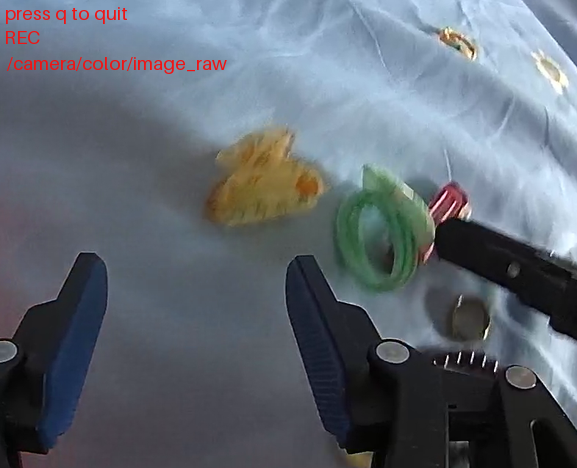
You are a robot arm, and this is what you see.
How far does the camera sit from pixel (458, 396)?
~78 mm

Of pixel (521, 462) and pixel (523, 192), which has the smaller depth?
pixel (521, 462)

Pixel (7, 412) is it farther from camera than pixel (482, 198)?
nope

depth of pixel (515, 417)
~68 mm

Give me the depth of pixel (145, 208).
~163 mm

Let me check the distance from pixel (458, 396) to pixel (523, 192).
~195 mm

